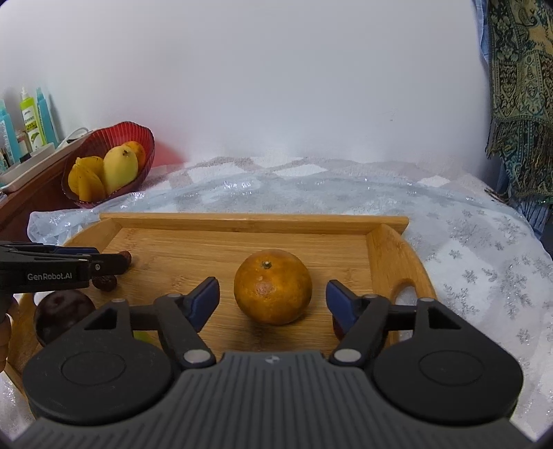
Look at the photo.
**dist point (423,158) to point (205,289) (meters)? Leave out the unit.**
0.540

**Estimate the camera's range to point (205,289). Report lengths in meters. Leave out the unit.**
0.116

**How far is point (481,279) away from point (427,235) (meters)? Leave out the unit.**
0.083

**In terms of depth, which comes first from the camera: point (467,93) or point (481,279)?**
point (481,279)

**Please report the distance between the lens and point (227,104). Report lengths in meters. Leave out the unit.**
0.493

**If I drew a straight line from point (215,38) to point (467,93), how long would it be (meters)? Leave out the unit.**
0.532

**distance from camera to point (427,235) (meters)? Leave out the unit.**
0.251

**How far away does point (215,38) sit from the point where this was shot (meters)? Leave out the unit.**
0.410

